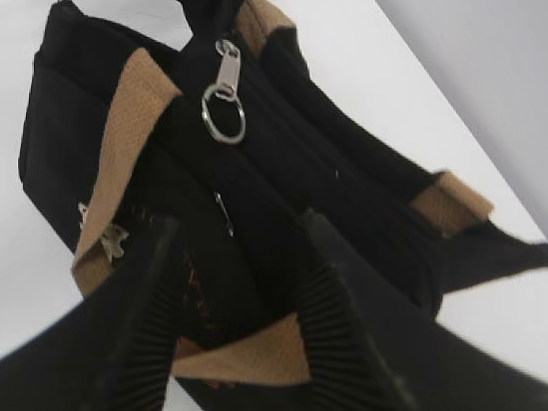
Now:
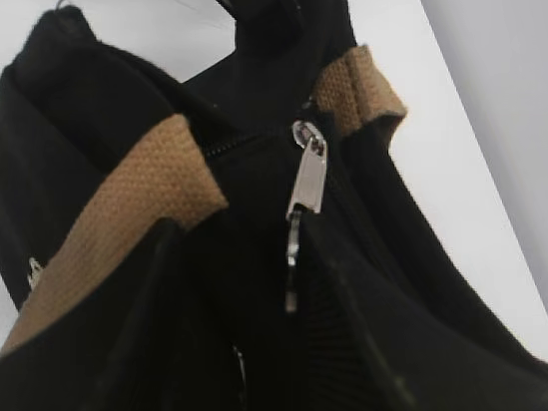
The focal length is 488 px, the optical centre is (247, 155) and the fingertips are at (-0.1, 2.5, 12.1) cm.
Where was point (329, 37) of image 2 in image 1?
out of view
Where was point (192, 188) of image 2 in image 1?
[158, 87]
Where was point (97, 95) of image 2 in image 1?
[92, 48]
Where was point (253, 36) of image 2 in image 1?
[193, 8]
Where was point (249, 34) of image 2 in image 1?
[189, 7]
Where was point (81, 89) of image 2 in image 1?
[82, 48]
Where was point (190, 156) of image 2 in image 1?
[153, 69]
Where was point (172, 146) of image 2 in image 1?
[141, 66]
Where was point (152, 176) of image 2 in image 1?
[134, 88]
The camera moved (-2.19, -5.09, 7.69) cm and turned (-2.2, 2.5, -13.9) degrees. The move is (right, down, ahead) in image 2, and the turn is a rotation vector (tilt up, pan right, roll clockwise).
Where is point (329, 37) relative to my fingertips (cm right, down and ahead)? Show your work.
In image 1: out of view, so can't triangulate
Estimated depth ≈ 15.4 cm
Right of the camera = (x - centre x) · depth / focal length = (329 - 247) · 15.4 / 488 = 2.6 cm
Down from the camera = (y - centre y) · depth / focal length = (37 - 155) · 15.4 / 488 = -3.7 cm
Offset = (right, down, depth) - fingertips = (2.6, -3.7, 15.4) - (-0.1, 2.5, 12.1) = (2.7, -6.2, 3.3) cm
Between the fingers? no
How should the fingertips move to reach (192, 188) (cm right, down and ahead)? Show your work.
In image 1: (158, 87)
Lens distortion: small
Corrected for the turn = (158, 87) rotated by (2.2, -2.5, 13.9) degrees = (157, 45)
Disparity in y = 45 - 188 = -143 px
Pixels from centre = 45 - 155 = -110 px
Depth = (focal length · move down - pixels from centre · move ahead) / disparity = (488 · (-5.09) - (-110) · 7.69) / (-143) = (-2483.92 - (-845.9)) / (-143) = -1638.02 / (-143) = 11.5 cm
Right of the camera = (x - centre x) · depth / focal length = (192 - 247) · 11.5 / 488 = -1.3 cm
Down from the camera = (y - centre y) · depth / focal length = (188 - 155) · 11.5 / 488 = 0.8 cm
Offset = (right, down, depth) - fingertips = (-1.3, 0.8, 11.5) - (-0.1, 2.5, 12.1) = (-1.2, -1.7, -0.6) cm
Between the fingers? no
